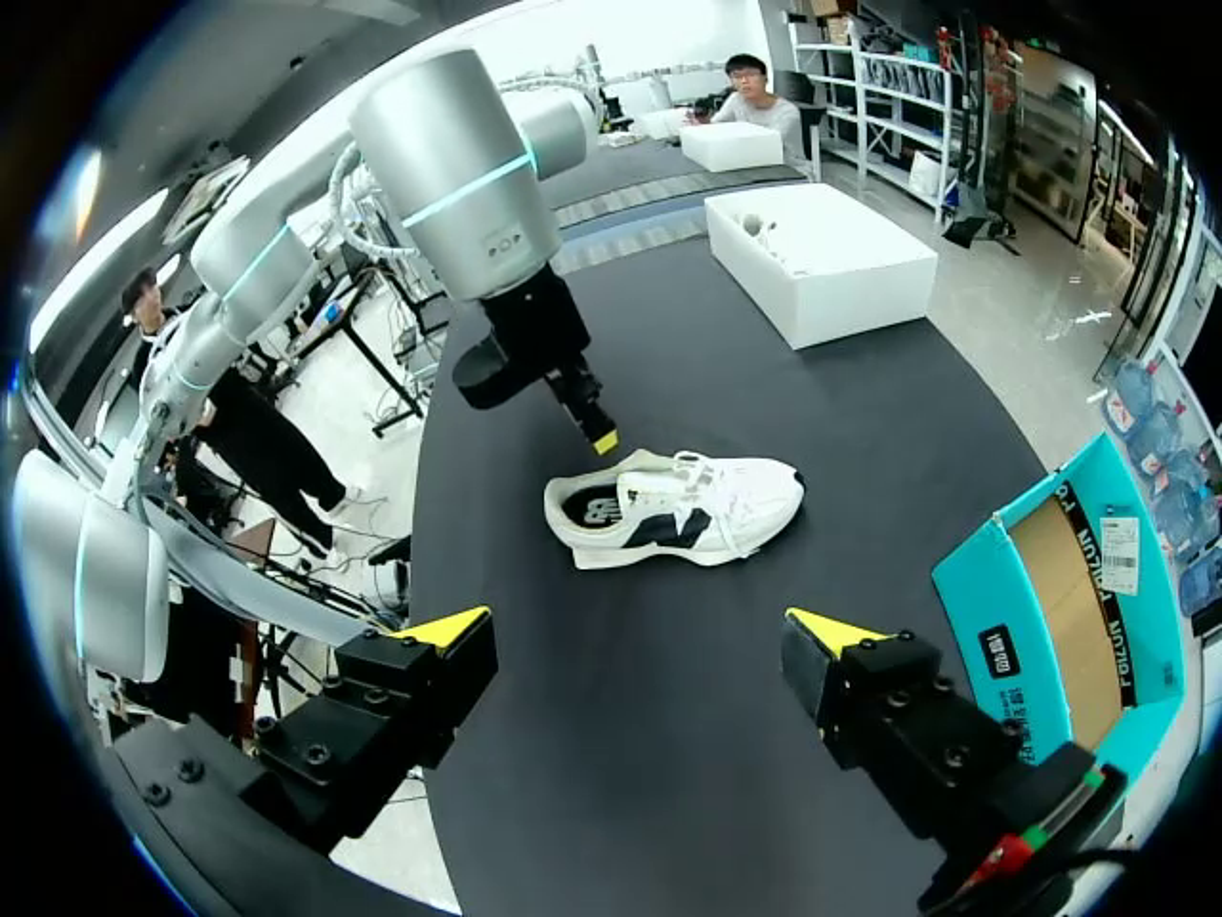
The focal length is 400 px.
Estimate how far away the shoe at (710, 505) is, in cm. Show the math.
Actual size ≈ 27.8 cm
Opposite edges: (545, 511), (800, 503)
Size in the image = √((800 − 545)² + (511 − 503)²) = 255 px
Distance from the camera = focal length × actual size / size in the image = 400 × 27.8 / 255 = 43.6 cm
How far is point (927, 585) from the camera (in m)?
0.366
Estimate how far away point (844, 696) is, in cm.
7.0
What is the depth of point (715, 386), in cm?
59.0
